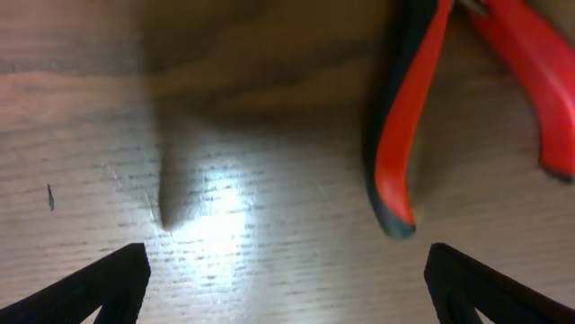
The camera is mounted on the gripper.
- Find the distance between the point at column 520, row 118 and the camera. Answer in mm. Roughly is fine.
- It's about 95mm away.
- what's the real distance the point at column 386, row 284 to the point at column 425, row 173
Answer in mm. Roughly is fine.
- About 52mm apart.
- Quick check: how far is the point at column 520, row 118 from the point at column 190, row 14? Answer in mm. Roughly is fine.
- My estimate is 108mm.
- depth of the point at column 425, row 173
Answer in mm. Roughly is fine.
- 102mm.
